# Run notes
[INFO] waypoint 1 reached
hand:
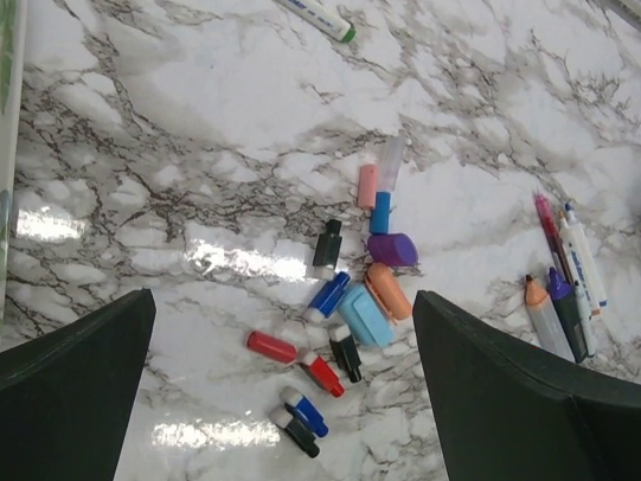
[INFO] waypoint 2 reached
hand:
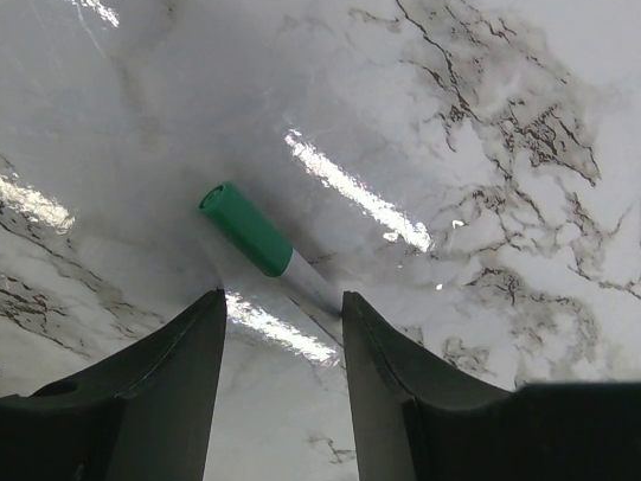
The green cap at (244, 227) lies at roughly 13.3 centimeters from the camera.
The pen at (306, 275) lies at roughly 15.2 centimeters from the camera.
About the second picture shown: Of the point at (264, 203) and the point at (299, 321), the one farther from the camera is the point at (299, 321).
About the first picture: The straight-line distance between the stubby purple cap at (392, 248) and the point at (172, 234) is 14.3 centimeters.
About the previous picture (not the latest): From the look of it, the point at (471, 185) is 39.1 centimeters from the camera.
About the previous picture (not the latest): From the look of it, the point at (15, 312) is 22.7 centimeters from the camera.
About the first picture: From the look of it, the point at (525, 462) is 7.8 centimeters from the camera.
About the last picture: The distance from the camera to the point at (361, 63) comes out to 13.1 centimeters.
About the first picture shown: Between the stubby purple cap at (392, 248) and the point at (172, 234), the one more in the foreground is the point at (172, 234).
